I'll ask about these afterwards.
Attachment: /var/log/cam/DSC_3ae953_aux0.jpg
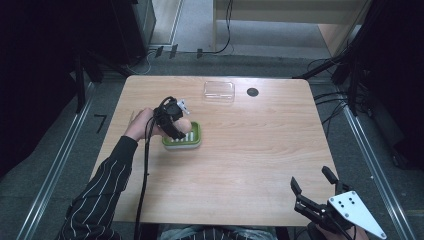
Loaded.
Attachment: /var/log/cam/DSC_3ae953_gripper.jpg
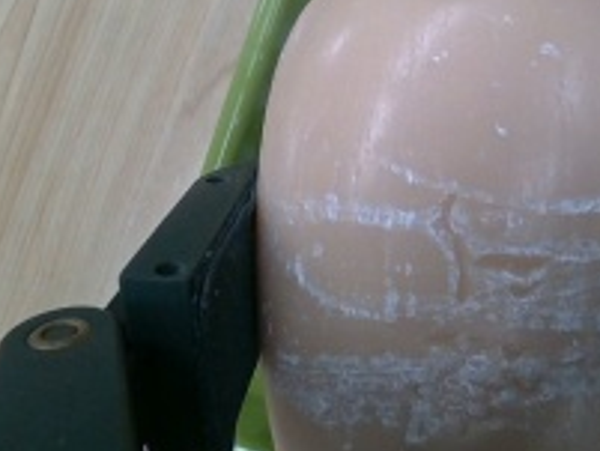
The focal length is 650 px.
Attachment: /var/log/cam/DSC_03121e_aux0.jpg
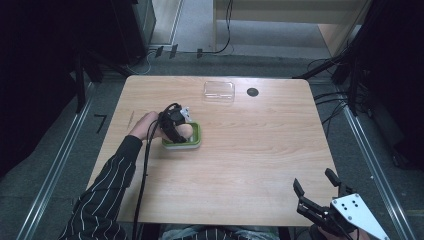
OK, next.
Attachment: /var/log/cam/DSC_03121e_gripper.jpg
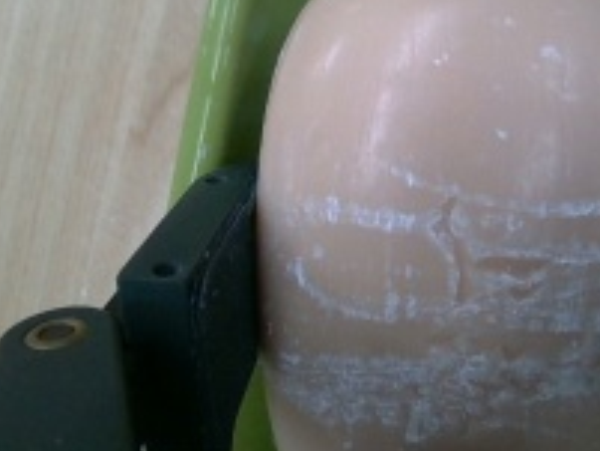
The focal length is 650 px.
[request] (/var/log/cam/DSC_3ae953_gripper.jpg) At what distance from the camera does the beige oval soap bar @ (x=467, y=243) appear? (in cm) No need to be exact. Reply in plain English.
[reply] The scene depth at the beige oval soap bar @ (x=467, y=243) is 7 centimetres.
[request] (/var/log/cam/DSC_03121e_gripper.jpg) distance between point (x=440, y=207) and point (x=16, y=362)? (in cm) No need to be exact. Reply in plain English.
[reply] The direct distance between point (x=440, y=207) and point (x=16, y=362) works out to 4 centimetres.
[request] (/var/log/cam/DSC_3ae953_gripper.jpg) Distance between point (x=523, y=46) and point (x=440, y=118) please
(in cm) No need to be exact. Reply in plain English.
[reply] Point (x=523, y=46) and point (x=440, y=118) are 1 centimetre apart.
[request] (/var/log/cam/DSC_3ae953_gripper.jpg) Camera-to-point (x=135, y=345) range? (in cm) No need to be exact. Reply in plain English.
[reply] The distance from the camera to point (x=135, y=345) is 7 centimetres.
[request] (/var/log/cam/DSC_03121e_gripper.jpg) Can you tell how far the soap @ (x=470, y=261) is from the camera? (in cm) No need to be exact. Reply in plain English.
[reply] The estimated depth of the soap @ (x=470, y=261) from the camera is 7 centimetres.
